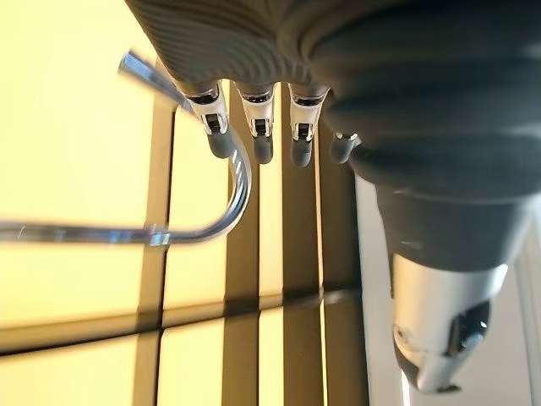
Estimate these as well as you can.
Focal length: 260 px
1. Roughly how far is pixel x=353, y=157 from pixel x=400, y=279 in the actual scene, in centimeters? Roughly is fine. Reply in plain English.
I'd say 4 centimeters.
2. Check if pixel x=400, y=279 is closer to camera than pixel x=319, y=27. Write 1 for yes and 0 for no.
0
3. Give me the depth of pixel x=350, y=103. (Unit: centimeters) Roughly is fine. Reply in plain English.
Roughly 6 centimeters.
4. Is pixel x=353, y=157 in excess of 5 centimeters from the lens? Write 1 for yes and 0 for no.
1
5. What depth does the camera see pixel x=349, y=49 at, in centimeters? Roughly is fine. Reply in plain English.
Roughly 5 centimeters from the viewpoint.
6. In terms of distance from the camera, does pixel x=175, y=25 exceed pixel x=426, y=55? Write 1 for yes and 0 for no.
1
7. Find the real distance, not the image one, between pixel x=350, y=103 and pixel x=175, y=25. (Unit: centimeters) Roughly is fine. Reply in plain English.
Roughly 5 centimeters in a straight line.
